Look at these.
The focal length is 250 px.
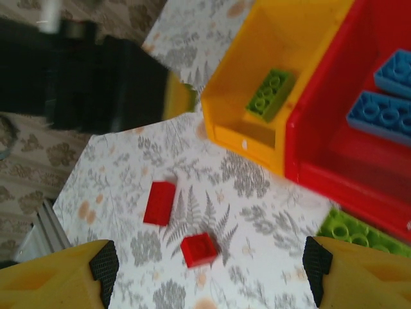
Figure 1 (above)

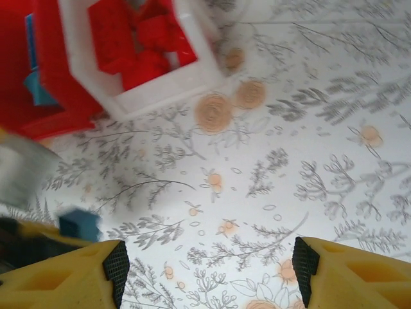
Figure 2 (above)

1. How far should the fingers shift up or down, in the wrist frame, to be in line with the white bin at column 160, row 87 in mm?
31 mm up in the tool frame.
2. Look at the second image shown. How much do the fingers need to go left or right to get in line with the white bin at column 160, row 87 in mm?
It's 42 mm left.
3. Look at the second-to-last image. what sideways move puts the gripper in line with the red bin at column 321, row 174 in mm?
Probably 99 mm right.
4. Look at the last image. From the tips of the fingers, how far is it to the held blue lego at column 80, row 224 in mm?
About 159 mm.
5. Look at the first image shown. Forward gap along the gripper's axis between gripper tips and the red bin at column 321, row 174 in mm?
Estimated 119 mm.
